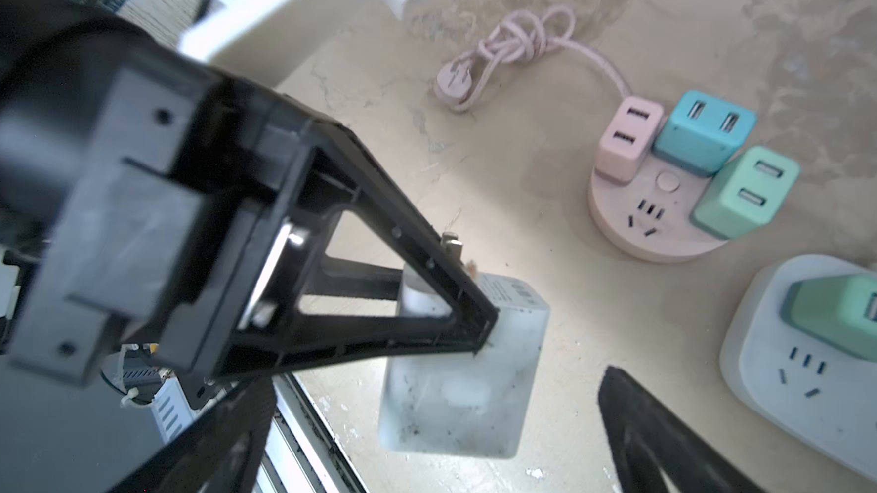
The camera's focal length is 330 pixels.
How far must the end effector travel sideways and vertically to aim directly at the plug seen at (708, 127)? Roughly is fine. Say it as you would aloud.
sixteen centimetres to the right, four centimetres up
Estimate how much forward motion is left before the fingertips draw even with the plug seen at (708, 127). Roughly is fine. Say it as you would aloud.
thirteen centimetres
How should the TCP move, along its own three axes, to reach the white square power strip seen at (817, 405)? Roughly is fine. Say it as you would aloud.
twenty-one centimetres to the right, nine centimetres down, five centimetres forward
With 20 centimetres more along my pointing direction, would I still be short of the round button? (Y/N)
N
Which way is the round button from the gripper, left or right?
right
